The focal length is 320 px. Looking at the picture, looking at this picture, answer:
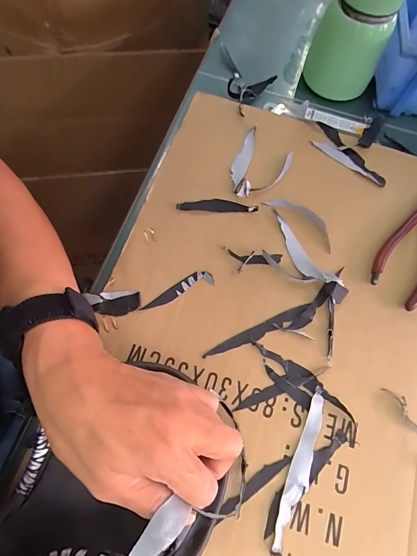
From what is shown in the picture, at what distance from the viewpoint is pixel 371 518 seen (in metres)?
0.24

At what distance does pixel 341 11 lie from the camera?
1.088 feet

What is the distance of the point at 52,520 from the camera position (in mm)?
213

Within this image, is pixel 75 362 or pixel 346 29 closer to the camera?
pixel 75 362

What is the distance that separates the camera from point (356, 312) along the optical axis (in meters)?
0.29

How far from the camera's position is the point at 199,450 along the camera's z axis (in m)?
0.19

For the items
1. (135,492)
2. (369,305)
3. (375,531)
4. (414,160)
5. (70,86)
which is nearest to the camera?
(135,492)

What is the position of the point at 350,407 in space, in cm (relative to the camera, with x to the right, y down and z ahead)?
(11.8, 10.7, 26.5)

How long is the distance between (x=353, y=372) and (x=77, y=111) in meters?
0.91

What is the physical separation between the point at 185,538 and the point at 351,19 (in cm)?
47.8

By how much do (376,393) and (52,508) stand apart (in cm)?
26.0

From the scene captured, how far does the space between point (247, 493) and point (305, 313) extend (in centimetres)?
15.1

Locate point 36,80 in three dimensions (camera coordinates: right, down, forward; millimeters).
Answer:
(-433, -499, 809)

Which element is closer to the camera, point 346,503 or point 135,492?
point 135,492

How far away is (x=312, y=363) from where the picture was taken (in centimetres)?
27.7

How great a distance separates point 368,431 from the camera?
0.856 feet

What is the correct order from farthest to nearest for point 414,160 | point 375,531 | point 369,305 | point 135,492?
1. point 414,160
2. point 369,305
3. point 375,531
4. point 135,492

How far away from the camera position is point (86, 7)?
0.59m

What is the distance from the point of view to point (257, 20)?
58.1cm

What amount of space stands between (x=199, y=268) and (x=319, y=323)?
12.0cm

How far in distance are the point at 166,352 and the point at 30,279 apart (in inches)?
4.78

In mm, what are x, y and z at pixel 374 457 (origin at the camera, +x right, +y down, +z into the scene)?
(132, 143, 255)

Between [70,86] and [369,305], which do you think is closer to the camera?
[369,305]
